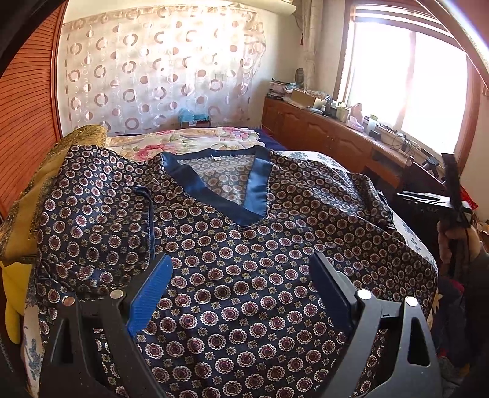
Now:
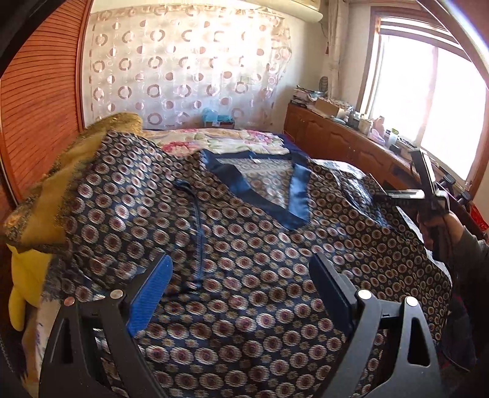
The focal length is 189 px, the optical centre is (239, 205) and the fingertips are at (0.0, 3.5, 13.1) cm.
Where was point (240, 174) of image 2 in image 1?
[196, 173]
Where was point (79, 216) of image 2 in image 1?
[46, 228]
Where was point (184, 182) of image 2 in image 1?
[142, 187]
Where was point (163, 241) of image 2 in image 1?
[117, 245]
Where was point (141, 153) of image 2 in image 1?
[101, 164]
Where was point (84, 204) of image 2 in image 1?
[49, 217]
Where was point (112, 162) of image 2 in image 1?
[73, 176]
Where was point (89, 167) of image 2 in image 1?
[54, 183]
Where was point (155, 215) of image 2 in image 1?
[112, 221]
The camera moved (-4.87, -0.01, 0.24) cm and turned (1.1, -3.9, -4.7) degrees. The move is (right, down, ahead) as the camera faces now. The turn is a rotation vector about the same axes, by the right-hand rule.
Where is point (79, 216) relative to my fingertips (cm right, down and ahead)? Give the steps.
In image 1: (46, 228)
Lens distortion: too large to triangulate
Estimated depth ≈ 12.6 cm
Right of the camera ≈ -14.6 cm
Down from the camera ≈ 1.0 cm
Offset = (right, down, depth) - fingertips = (-14.6, 1.0, 12.6) - (0.0, 3.5, 13.1) = (-14.6, -2.5, -0.5) cm
Between the fingers? no
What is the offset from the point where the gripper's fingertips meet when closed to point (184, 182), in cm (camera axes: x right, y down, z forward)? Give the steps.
In image 1: (142, 187)
Lens distortion: too large to triangulate
Estimated depth ≈ 27.7 cm
Right of the camera ≈ -8.4 cm
Down from the camera ≈ -3.4 cm
Offset = (right, down, depth) - fingertips = (-8.4, -3.4, 27.7) - (0.0, 3.5, 13.1) = (-8.4, -6.9, 14.6) cm
Between the fingers? no
